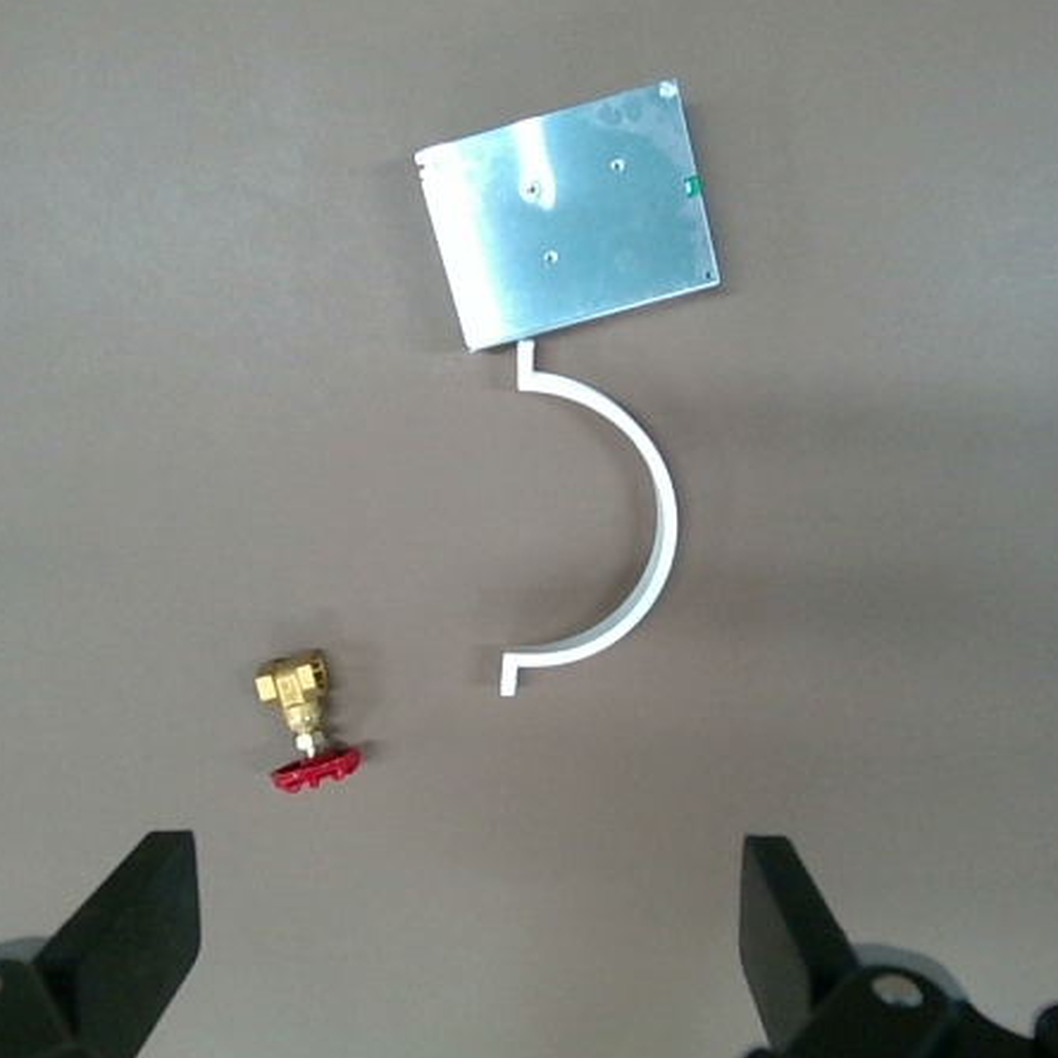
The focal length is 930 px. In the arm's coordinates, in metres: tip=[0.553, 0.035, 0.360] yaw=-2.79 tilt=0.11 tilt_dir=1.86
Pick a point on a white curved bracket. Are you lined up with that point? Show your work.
White curved bracket: pixel (606, 632)
Going straight down, the gripper lands at: (513, 520)
Offset right in the image ~ 0.050 m
Offset up in the image ~ -0.060 m
Image right, in the arm's axes = (cos(yaw), sin(yaw)) = (cos(-2.79), sin(-2.79)) = (-0.939, -0.344)
Image up, in the arm's axes = (-sin(yaw), cos(yaw)) = (0.344, -0.939)
Move = offset right * image right + offset up * image up = 0.050 * (-0.939, -0.344) + (-0.060) * (0.344, -0.939) = (-0.068, 0.039) m
Goal = tip + move = (0.553, 0.035) + (-0.068, 0.039) = (0.485, 0.074) m
Distance to move = sqrt((-0.068)**2 + 0.039**2) = 0.078 m
Lined up (within 0.02 m)? 0.078 >= 0.02, so no
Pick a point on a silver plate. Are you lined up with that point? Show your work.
Silver plate: pixel (570, 210)
Going straight down, the gripper lands at: (513, 520)
Offset right in the image ~ 0.032 m
Offset up in the image ~ 0.161 m
Image right, in the arm's axes = (cos(yaw), sin(yaw)) = (cos(-2.79), sin(-2.79)) = (-0.939, -0.344)
Image up, in the arm's axes = (-sin(yaw), cos(yaw)) = (0.344, -0.939)
Move = offset right * image right + offset up * image up = 0.032 * (-0.939, -0.344) + 0.161 * (0.344, -0.939) = (0.025, -0.162) m
Goal = tip + move = (0.553, 0.035) + (0.025, -0.162) = (0.578, -0.127) m
Distance to move = sqrt(0.025**2 + (-0.162)**2) = 0.164 m
Lined up (within 0.02 m)? 0.164 >= 0.02, so no
